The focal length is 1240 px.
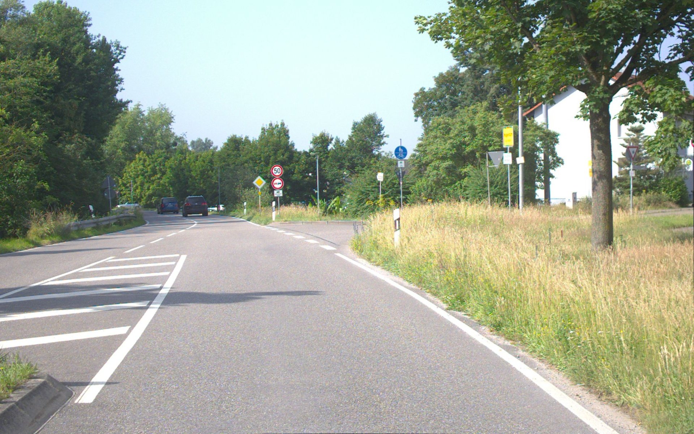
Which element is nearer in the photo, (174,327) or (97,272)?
(174,327)

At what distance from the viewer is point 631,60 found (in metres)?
20.9

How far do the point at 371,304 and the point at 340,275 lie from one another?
16.0 feet

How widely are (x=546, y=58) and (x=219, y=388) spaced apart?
13390mm

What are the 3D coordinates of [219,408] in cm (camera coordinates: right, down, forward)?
(-83, 128, 818)

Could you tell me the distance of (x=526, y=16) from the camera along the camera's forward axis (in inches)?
835

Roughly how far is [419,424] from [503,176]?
174 feet

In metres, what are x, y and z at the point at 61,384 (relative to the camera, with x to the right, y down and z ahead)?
(-1.99, 1.20, 8.69)

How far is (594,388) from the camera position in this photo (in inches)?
352

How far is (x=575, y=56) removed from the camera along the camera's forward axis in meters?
20.4

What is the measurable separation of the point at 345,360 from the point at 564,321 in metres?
2.06

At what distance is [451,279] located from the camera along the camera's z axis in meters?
17.2

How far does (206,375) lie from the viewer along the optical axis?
9548mm

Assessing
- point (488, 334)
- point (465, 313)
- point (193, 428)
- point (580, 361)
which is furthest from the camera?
point (465, 313)

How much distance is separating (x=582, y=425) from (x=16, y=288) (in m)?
11.0

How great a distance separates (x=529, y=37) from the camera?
2099 centimetres

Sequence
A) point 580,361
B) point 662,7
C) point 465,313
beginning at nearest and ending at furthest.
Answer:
1. point 580,361
2. point 465,313
3. point 662,7

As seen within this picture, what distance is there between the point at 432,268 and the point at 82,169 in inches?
2441

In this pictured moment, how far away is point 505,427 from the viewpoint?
24.8 feet

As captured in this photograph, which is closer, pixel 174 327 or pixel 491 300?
pixel 174 327

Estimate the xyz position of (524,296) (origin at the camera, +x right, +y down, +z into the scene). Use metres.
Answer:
(1.92, 0.89, 13.26)

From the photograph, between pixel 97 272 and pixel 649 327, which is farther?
pixel 97 272

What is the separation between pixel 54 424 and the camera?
7619 mm
